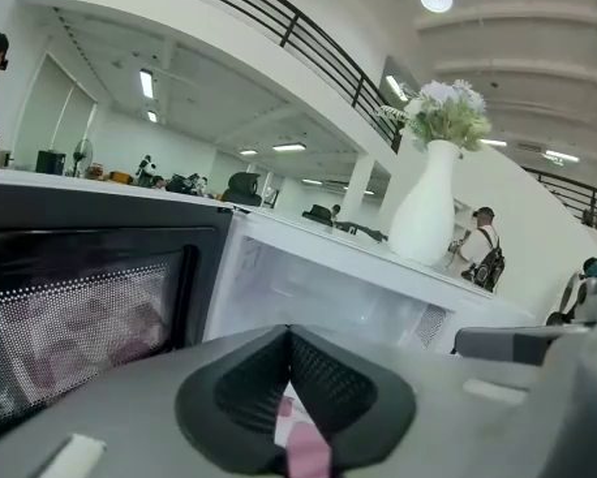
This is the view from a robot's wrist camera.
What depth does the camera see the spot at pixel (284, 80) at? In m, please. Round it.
1.9

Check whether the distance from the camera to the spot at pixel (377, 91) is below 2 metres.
No.

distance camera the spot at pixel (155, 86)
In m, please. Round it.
2.3

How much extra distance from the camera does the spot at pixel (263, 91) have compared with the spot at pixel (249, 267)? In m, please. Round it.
1.8

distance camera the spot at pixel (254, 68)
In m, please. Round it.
1.7

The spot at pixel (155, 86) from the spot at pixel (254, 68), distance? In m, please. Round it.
2.0

